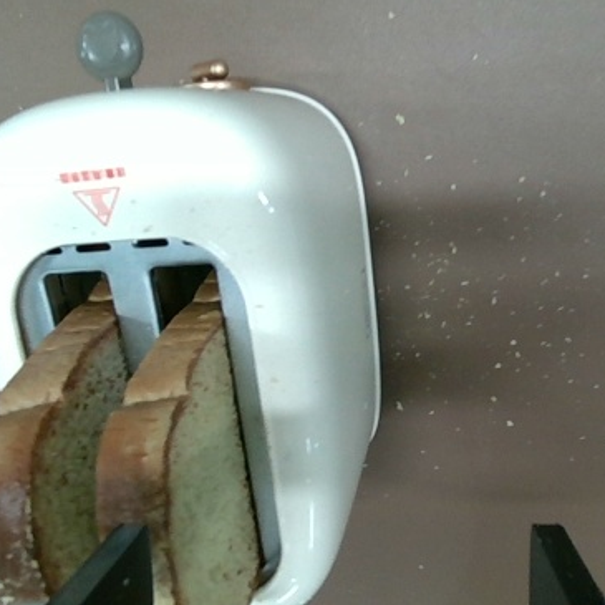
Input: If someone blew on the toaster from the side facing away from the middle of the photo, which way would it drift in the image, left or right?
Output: Right
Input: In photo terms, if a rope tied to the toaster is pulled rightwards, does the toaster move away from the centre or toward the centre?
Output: Toward the centre
